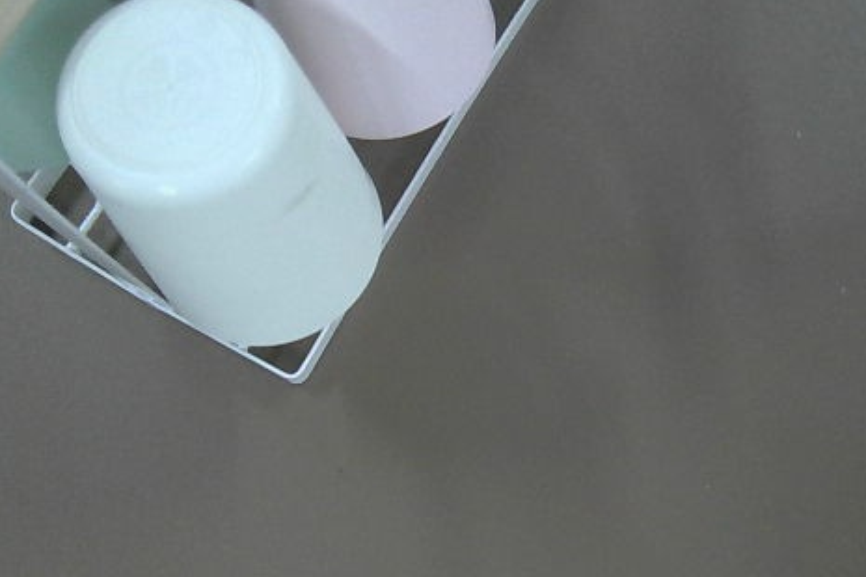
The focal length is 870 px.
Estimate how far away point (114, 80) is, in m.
0.202
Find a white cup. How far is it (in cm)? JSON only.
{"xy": [205, 142], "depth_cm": 20.0}
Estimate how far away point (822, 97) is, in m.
0.393
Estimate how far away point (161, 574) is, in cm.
34.3
